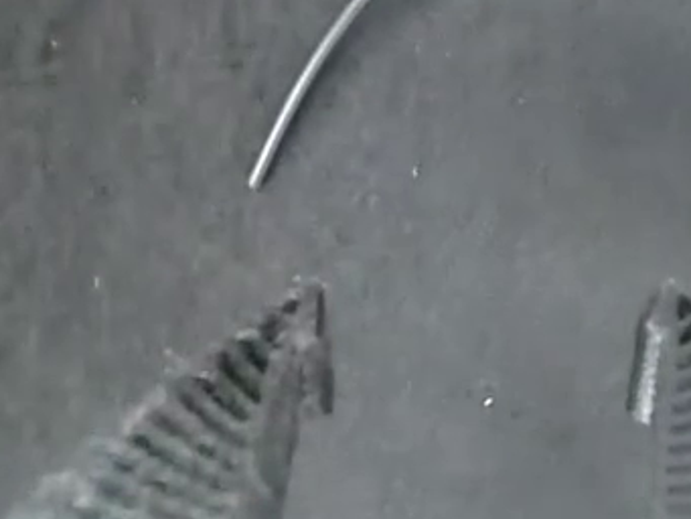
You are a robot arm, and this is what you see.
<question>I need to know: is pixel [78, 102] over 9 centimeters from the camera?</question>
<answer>yes</answer>
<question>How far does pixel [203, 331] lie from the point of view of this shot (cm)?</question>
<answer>18.6 centimeters</answer>
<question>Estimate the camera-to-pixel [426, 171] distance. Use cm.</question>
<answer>17.5 centimeters</answer>
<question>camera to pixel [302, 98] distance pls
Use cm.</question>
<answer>17.3 centimeters</answer>
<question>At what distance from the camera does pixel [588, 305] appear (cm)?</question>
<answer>18.0 centimeters</answer>
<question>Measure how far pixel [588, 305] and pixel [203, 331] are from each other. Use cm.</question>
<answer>7.6 centimeters</answer>
